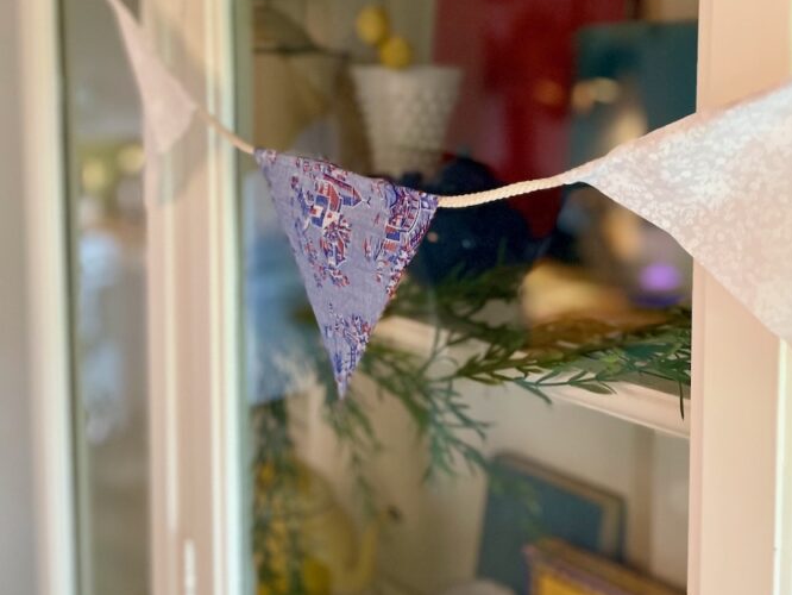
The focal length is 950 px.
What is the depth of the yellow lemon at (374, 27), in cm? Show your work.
Edge pixels: (372, 6), (372, 47)
Real size ≈ 4.0 cm
Size in pixels = 47 − 6 = 41 px
Depth = focal length × real size / size in pixels = 950 × 4.0 / 41 = 92.7 cm
